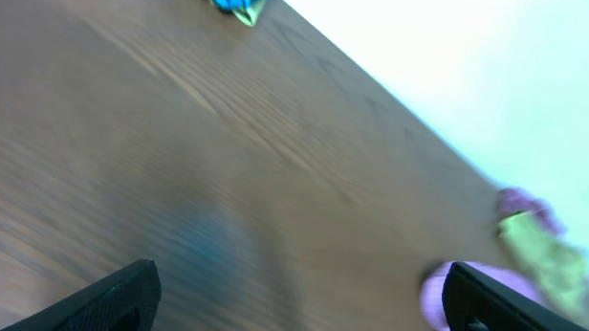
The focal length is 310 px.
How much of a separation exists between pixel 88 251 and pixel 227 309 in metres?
0.09

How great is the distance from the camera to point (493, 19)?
1.733 feet

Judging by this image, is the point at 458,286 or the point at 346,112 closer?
the point at 458,286

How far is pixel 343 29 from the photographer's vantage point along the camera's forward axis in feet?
1.90

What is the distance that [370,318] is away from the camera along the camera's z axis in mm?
286

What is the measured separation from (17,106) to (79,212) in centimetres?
8.1

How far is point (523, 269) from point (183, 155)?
65.1 centimetres

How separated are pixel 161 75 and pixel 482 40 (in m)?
0.55

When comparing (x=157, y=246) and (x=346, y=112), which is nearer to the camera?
(x=157, y=246)

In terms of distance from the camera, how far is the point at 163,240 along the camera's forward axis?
0.21 m

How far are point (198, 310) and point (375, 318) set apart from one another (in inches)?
6.80

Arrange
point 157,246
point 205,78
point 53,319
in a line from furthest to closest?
point 205,78
point 157,246
point 53,319

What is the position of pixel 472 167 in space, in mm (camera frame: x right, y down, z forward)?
(413, 6, 709)

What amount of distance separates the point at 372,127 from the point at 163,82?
32.5 centimetres

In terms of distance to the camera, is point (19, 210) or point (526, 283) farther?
point (526, 283)

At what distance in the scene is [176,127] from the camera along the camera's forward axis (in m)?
0.26

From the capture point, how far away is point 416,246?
0.40m

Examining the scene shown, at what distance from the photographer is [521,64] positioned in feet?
1.85

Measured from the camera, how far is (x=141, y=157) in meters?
0.23

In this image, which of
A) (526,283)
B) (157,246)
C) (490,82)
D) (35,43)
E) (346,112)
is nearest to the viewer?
(157,246)

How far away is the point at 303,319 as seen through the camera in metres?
0.24

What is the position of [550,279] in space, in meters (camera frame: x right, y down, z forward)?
(0.508, 0.227, 0.602)

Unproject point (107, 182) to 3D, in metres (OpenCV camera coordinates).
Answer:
(-0.125, 0.011, 0.207)
